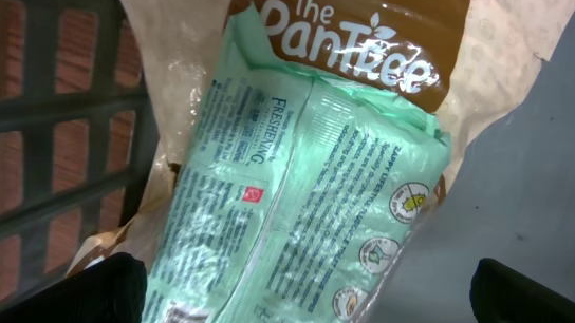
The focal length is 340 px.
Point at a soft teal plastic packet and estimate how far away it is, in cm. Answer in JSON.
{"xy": [309, 178], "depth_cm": 9.8}
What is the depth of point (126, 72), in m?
0.125
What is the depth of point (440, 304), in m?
0.165
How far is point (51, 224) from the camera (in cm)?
12.1
